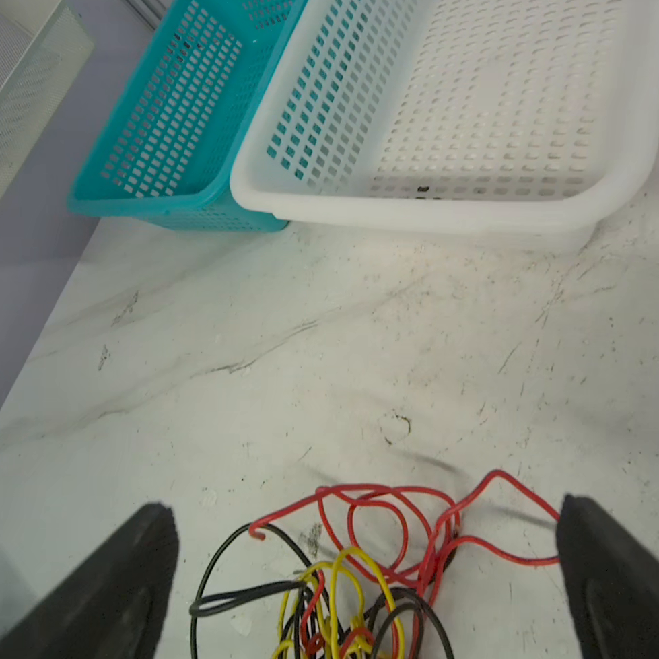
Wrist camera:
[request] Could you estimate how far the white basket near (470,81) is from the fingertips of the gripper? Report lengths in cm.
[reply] 36.4 cm
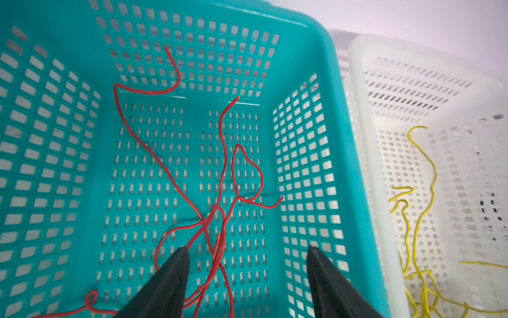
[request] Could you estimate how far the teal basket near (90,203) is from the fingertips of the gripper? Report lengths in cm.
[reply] 17.4 cm
